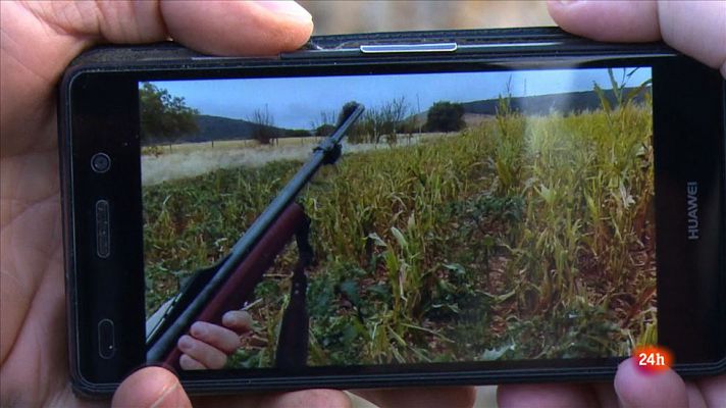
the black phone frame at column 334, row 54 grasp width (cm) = 7.6
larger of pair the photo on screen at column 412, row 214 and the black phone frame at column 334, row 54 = black phone frame
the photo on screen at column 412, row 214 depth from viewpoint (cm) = 27.8
